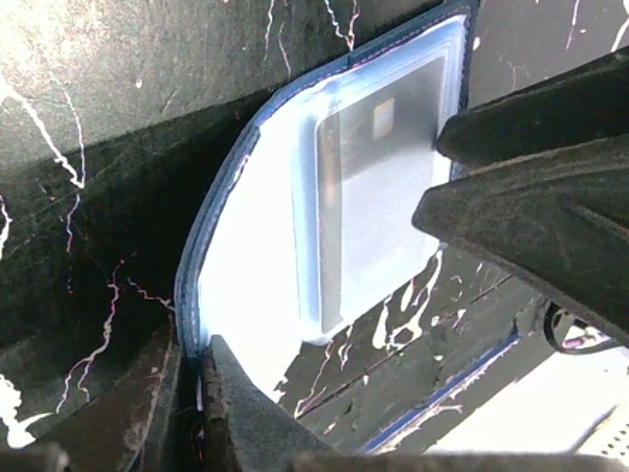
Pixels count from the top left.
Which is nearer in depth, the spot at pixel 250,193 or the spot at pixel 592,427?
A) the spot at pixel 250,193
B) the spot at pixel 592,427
A

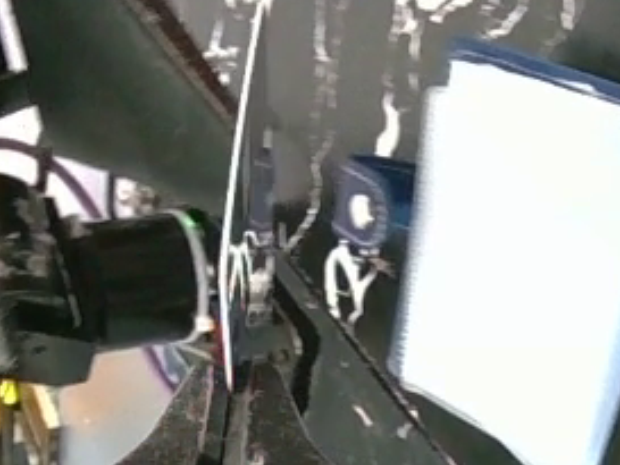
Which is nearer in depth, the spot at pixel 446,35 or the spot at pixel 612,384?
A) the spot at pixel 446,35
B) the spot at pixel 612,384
B

